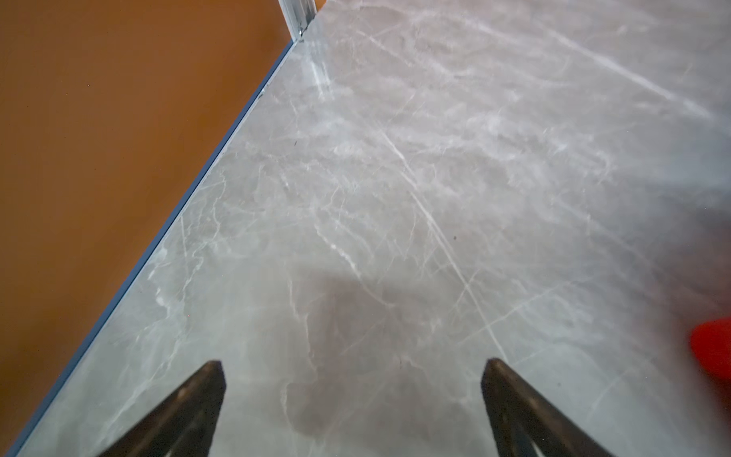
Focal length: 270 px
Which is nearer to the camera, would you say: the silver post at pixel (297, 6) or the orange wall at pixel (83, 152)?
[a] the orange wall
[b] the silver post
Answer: [a] the orange wall
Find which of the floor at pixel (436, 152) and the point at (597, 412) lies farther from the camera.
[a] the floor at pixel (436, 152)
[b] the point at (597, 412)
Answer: [a] the floor at pixel (436, 152)
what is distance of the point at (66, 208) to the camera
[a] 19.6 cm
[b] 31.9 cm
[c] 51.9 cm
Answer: [a] 19.6 cm
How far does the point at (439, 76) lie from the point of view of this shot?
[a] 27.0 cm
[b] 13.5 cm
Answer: [a] 27.0 cm
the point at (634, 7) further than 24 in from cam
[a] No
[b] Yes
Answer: [a] No
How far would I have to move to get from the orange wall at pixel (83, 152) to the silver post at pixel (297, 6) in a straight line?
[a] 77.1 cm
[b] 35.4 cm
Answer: [b] 35.4 cm
